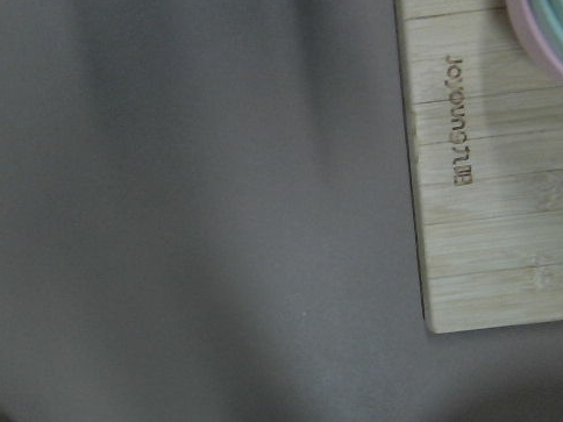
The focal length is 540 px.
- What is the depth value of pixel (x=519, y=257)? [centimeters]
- 30.5 centimeters
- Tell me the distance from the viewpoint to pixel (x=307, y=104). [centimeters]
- 30.4 centimeters
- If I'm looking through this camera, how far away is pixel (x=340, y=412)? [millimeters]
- 328 millimeters
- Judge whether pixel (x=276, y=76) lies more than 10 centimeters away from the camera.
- yep
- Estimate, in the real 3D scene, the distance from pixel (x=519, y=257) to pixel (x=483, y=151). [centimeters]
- 6.3 centimeters
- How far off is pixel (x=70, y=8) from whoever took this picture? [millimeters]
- 295 millimeters
